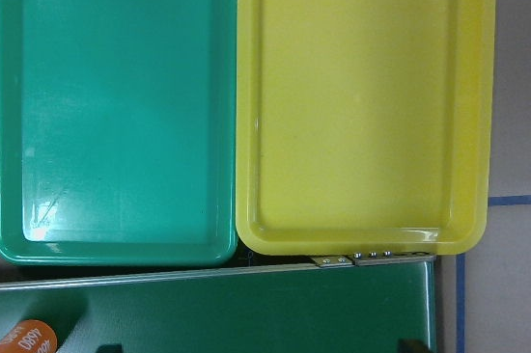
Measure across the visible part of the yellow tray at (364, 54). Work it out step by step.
Physical span ~ 26.2 cm
Edge pixels: (237, 106), (490, 106)
Span in the image = 490 - 237 = 253 px
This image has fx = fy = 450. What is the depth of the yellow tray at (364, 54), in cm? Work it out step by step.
Depth = focal length * physical span / span in the image = 450 * 26.2 / 253 = 46.6 cm
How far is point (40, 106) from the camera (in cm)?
47.6
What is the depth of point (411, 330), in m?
0.436
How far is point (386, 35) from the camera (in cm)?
48.5
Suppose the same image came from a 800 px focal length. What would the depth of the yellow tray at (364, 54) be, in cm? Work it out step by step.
Depth = focal length * physical span / span in the image = 800 * 26.2 / 253 = 82.8 cm
